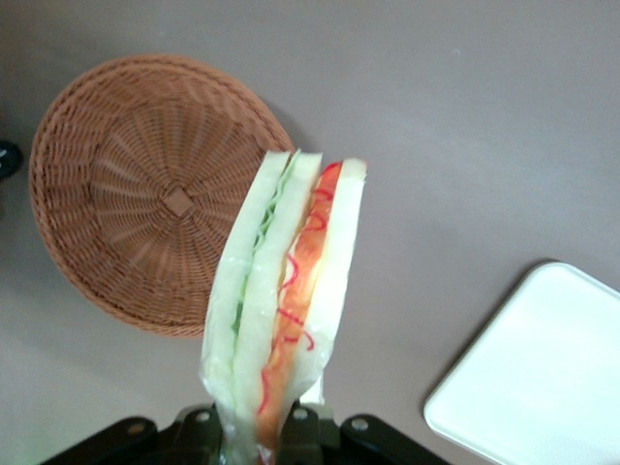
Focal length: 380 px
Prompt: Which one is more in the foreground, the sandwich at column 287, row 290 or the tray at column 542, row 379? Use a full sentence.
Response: Of the sandwich at column 287, row 290 and the tray at column 542, row 379, the one in front from the camera's view is the sandwich.

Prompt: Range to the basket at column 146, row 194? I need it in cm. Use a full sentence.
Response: The basket at column 146, row 194 is at a depth of 42.0 cm.

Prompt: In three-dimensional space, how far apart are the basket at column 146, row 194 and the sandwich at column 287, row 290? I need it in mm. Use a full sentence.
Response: The Euclidean distance from the basket at column 146, row 194 to the sandwich at column 287, row 290 measures 351 mm.

